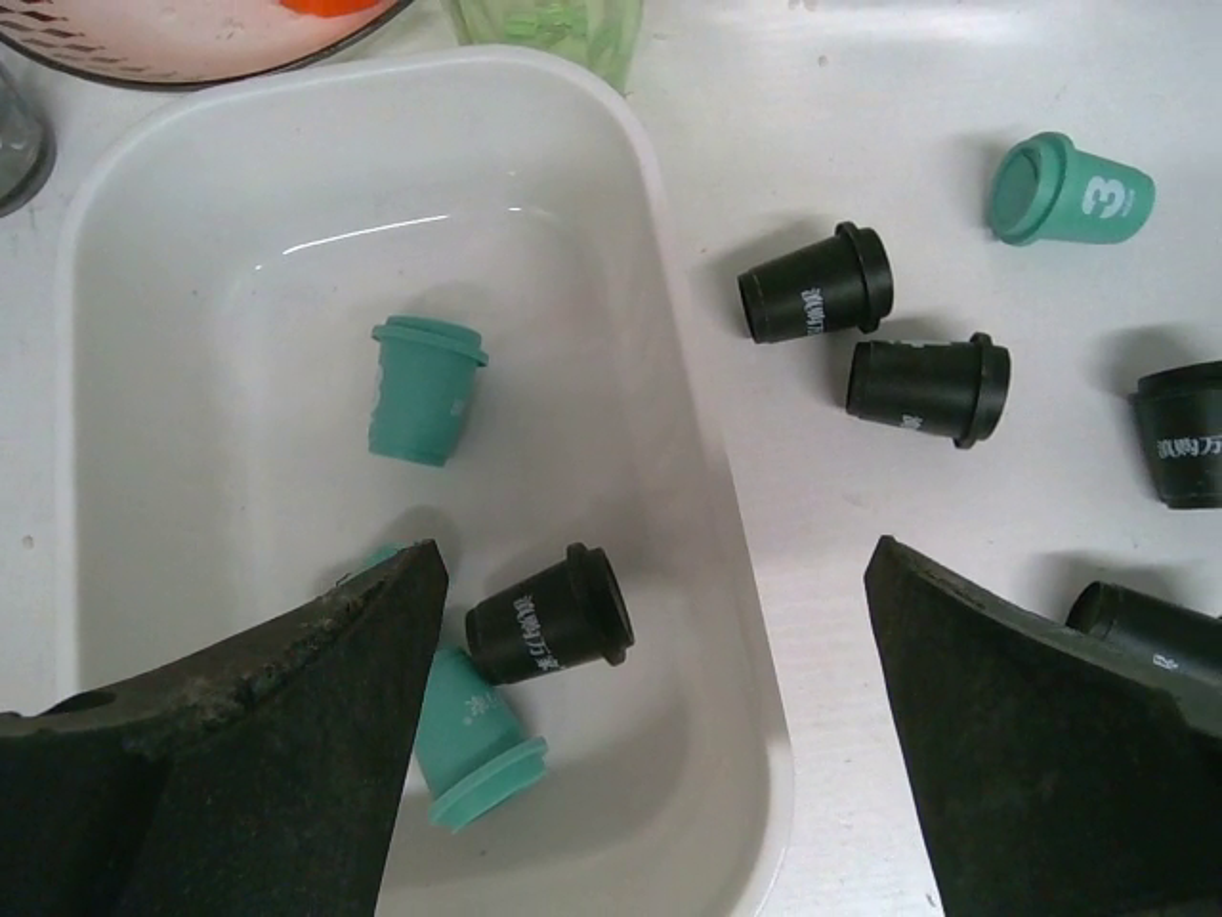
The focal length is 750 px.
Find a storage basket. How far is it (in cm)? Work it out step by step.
Position in the image: (713, 575)
Endpoints: (65, 482), (730, 482)
Span in the image = 730 - 65 = 665 px
True span ≈ 16.4 cm
Distance = focal length × true span / span in the image = 750 × 16.4 / 665 = 18.5 cm
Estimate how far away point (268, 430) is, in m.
0.248
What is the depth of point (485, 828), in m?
0.221
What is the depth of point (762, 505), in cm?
24.3
